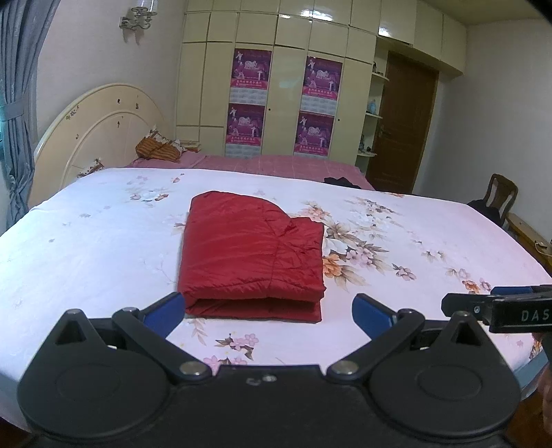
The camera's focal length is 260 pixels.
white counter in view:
false
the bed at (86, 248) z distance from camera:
0.38 m
